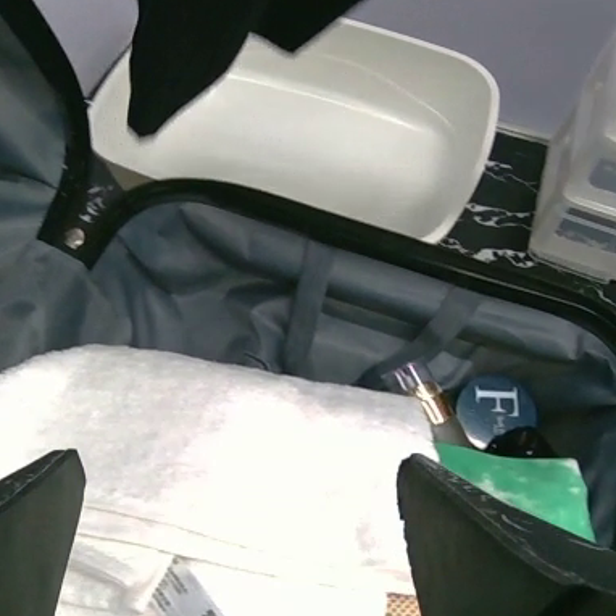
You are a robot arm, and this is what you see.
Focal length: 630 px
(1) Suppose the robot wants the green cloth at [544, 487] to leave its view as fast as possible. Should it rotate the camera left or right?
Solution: left
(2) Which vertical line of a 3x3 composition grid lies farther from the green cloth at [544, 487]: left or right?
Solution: left
